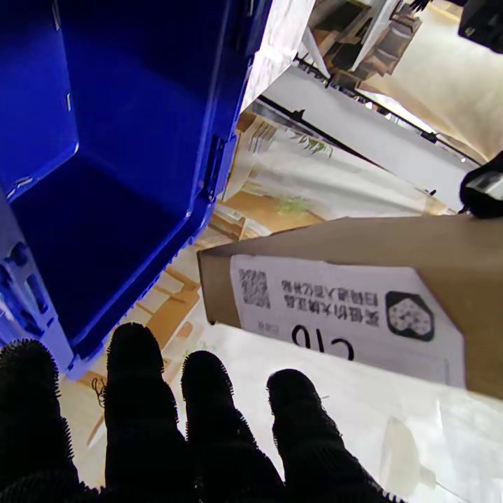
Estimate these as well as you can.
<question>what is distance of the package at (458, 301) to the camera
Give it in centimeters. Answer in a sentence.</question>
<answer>The package at (458, 301) sits 9.3 centimeters from the camera.</answer>
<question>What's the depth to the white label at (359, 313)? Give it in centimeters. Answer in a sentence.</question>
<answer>The depth of the white label at (359, 313) is 11.4 centimeters.</answer>
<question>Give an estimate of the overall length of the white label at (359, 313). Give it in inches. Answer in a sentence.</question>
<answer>Measured end to end, the white label at (359, 313) is approximately 3.1 inches.</answer>
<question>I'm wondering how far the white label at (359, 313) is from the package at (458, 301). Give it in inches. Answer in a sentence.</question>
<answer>Measured in 3D, the distance from the package at (458, 301) to the white label at (359, 313) is 1.1 inches.</answer>
